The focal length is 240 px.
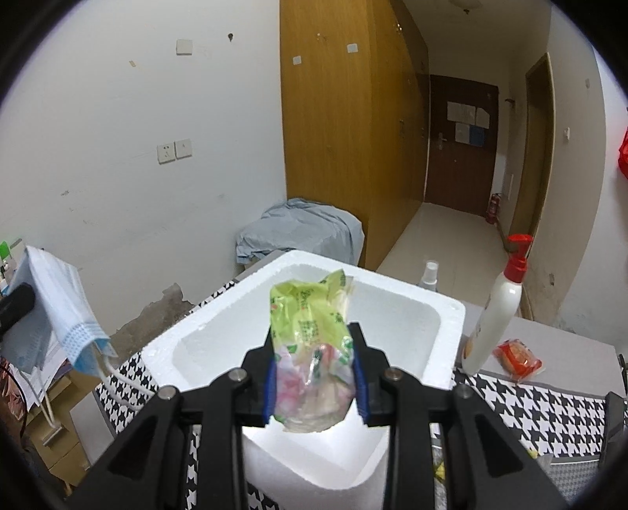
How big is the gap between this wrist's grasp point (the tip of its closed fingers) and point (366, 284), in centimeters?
8.0

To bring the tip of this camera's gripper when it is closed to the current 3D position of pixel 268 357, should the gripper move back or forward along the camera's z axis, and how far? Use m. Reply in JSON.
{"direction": "back", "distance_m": 0.039}

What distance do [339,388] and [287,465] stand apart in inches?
1.78

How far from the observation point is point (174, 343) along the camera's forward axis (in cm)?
13.7

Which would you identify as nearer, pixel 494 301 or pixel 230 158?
pixel 494 301

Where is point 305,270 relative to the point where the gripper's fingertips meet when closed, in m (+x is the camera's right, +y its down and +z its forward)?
(-0.010, -0.033, 0.095)

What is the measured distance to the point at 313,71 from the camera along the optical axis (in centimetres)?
104.7

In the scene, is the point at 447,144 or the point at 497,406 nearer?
the point at 497,406

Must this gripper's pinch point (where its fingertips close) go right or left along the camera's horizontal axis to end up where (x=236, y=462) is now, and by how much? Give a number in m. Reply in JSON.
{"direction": "left", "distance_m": 0.021}

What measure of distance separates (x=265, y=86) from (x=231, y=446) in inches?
61.07

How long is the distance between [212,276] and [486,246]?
266.2 centimetres

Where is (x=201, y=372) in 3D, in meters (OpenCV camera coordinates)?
(-0.085, 0.079, 0.154)

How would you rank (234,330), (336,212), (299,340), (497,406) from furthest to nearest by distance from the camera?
(336,212) → (497,406) → (234,330) → (299,340)

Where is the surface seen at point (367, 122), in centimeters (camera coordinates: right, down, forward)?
(27.6, -75.8, 107.5)

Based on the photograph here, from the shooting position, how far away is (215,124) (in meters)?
0.958

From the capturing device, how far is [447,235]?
2405 millimetres

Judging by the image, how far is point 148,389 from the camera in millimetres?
252

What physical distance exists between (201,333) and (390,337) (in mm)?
154

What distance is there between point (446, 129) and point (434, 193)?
3.425 ft

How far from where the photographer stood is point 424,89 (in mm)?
2200

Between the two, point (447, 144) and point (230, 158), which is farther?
point (447, 144)

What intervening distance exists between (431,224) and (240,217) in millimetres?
2299

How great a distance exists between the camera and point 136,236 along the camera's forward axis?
80.7cm

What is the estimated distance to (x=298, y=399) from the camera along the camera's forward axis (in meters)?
0.085

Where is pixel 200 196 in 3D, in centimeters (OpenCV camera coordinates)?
(-55.5, -34.0, 104.0)

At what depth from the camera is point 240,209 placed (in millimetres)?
1282

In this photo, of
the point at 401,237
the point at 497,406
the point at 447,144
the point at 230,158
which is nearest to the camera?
the point at 497,406
